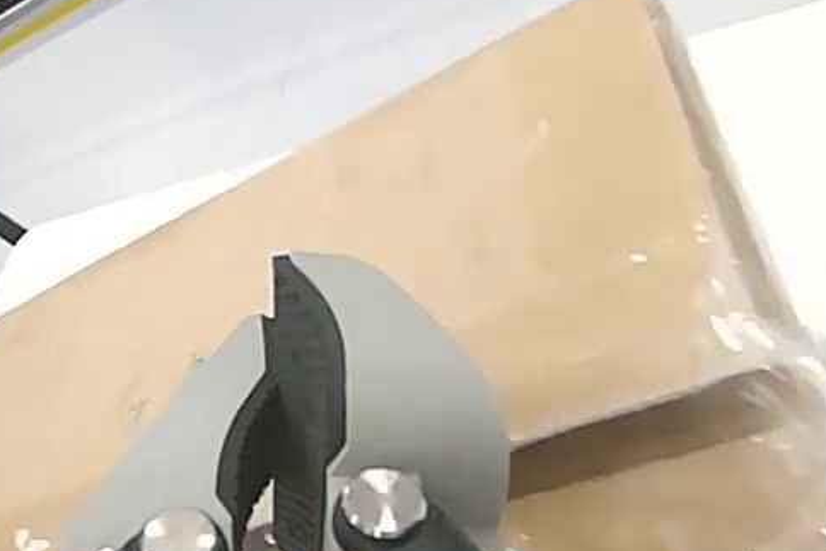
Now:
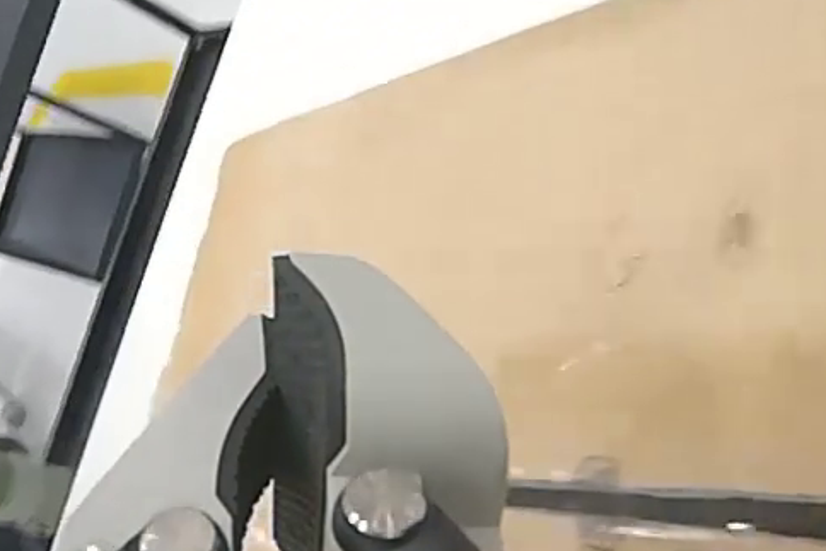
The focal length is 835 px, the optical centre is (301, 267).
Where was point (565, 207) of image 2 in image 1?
[113, 372]
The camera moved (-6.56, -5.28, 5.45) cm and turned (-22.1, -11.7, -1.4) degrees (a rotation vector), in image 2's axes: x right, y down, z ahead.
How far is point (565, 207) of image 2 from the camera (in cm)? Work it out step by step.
Same point in image 1: (113, 372)
Lens distortion: small
Without the rotation = (113, 372) rotated by (22.1, 11.7, 1.4) degrees = (287, 42)
Shift in x = 287 - 565 = -278 px
Pixels from centre = 287 - 301 = -14 px
Depth = (focal length * move right - pixels from centre * move ahead) / shift = (835 * (-6.56) - (-14) * 5.45) / (-278) = (-5477.6 - (-76.3)) / (-278) = -5401.3 / (-278) = 19.4 cm
